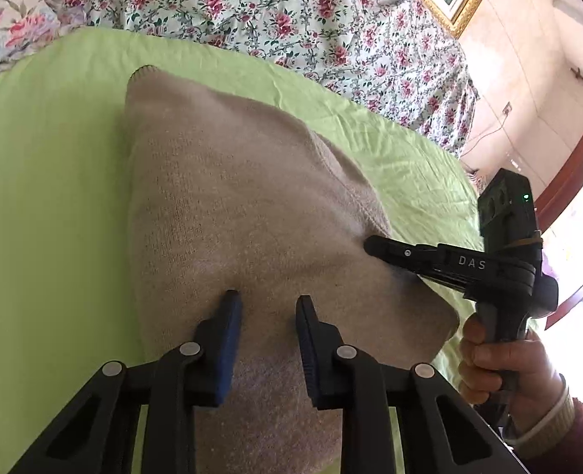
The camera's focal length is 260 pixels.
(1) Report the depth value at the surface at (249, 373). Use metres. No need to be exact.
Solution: Around 0.09 m.
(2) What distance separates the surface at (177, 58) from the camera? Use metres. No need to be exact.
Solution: It's roughly 0.30 m from the lens.
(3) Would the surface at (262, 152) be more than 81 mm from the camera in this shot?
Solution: Yep.
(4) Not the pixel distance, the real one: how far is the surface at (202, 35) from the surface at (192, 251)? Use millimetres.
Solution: ~478 mm
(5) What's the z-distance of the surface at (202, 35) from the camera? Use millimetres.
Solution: Roughly 364 mm from the viewpoint.
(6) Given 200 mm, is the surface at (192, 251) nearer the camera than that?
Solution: Yep.
